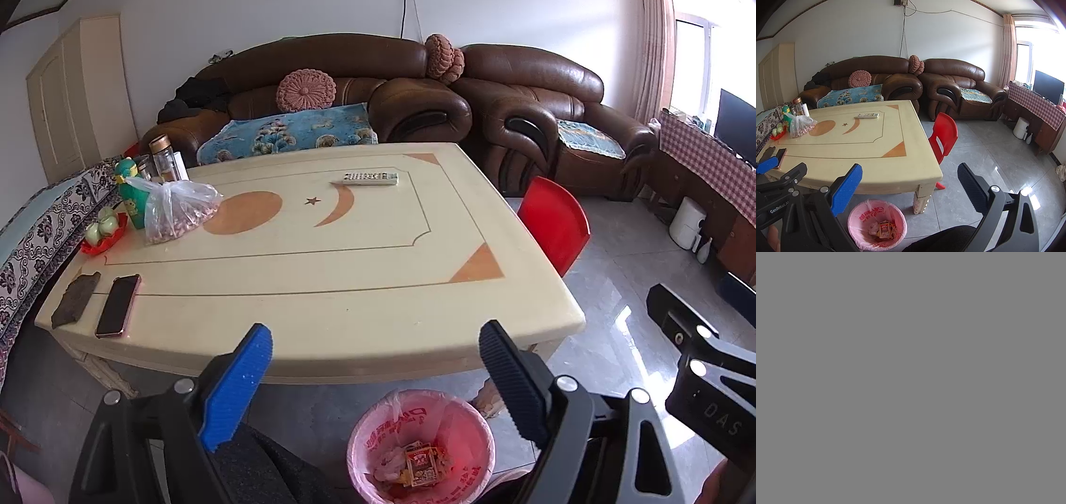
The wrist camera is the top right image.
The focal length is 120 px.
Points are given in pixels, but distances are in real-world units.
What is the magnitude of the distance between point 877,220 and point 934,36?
2.635 metres

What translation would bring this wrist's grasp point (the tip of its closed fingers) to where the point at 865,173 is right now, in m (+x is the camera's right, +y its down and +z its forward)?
(-0.159, 0.115, 0.256)

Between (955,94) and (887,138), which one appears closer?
(887,138)

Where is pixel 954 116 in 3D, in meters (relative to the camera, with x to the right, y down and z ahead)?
(0.643, -0.206, 1.643)

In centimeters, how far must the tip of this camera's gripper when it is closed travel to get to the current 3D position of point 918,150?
37.3

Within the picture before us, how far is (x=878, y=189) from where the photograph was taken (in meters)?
0.379

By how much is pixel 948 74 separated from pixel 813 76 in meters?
2.430

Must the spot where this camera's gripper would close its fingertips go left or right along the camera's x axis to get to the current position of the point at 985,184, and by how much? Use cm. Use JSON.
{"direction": "right", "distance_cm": 6.2}

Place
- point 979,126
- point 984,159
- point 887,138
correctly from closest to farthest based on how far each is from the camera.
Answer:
point 887,138 < point 984,159 < point 979,126

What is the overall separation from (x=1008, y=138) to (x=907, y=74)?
6.289ft

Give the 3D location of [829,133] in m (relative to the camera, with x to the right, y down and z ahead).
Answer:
(-0.465, 0.016, 0.575)

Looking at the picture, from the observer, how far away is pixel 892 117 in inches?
29.31

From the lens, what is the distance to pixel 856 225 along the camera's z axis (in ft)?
1.265

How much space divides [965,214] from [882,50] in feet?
8.108

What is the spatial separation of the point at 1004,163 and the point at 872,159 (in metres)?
1.319

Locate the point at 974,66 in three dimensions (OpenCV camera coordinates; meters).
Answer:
(1.341, -1.320, 1.906)

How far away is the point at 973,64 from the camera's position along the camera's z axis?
6.517 feet

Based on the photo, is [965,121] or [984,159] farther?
[965,121]

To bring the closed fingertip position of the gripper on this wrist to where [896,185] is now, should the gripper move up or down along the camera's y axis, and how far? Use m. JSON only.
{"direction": "down", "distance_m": 0.148}

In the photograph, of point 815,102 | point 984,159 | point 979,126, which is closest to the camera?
point 984,159

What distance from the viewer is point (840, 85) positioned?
5.341 ft

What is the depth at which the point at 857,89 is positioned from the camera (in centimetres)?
147.2

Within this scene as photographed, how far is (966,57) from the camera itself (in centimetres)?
191.5

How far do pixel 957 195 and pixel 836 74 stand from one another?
233.2 centimetres

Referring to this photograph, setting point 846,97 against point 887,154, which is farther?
point 846,97

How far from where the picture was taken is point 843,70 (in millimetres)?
1592

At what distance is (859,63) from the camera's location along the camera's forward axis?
5.288ft
